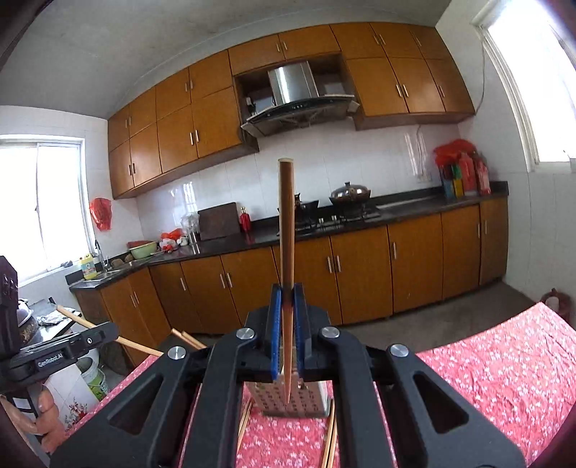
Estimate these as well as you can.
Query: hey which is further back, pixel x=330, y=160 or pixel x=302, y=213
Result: Pixel x=330, y=160.
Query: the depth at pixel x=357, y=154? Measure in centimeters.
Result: 171 cm.
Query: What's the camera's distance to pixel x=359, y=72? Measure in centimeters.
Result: 126 cm.
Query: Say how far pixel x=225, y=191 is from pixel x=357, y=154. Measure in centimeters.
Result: 121 cm.
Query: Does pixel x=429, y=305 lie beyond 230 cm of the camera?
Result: No.
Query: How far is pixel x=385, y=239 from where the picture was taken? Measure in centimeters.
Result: 127 cm.
